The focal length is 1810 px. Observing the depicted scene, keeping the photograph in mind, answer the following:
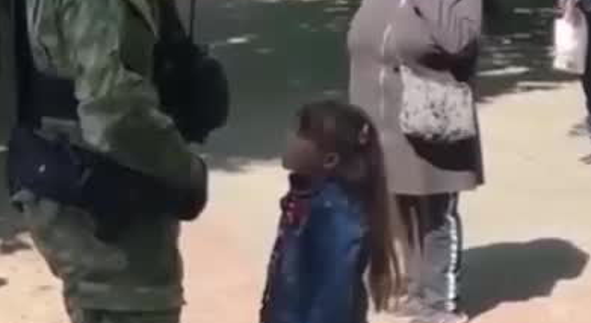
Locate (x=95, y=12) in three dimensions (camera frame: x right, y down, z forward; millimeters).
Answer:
(-457, -341, 4171)

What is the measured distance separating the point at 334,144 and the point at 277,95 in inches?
490

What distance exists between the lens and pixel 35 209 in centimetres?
446

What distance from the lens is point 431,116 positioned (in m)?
7.13

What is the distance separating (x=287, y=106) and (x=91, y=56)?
11978mm

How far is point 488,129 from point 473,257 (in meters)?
5.11

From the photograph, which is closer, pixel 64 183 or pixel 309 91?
pixel 64 183

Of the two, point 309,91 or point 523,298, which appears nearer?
point 523,298

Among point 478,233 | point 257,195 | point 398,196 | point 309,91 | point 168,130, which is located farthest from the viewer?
point 309,91

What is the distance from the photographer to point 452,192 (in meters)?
7.25

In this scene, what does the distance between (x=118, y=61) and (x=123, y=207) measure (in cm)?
38

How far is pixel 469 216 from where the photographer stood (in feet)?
31.9

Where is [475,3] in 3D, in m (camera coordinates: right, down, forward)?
(0.70, -0.62, 7.07)

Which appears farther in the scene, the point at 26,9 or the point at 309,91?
the point at 309,91

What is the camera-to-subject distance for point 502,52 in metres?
21.2

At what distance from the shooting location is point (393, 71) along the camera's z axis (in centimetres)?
724

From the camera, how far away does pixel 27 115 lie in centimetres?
451

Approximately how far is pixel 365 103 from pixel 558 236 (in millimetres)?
2106

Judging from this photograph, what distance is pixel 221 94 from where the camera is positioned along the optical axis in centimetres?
451

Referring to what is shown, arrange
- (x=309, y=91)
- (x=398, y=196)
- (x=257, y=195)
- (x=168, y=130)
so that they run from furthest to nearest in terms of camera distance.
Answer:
(x=309, y=91)
(x=257, y=195)
(x=398, y=196)
(x=168, y=130)

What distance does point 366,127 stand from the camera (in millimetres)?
4843

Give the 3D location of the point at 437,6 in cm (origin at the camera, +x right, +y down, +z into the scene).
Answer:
(55, -60, 705)

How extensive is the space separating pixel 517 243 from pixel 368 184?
4268 mm
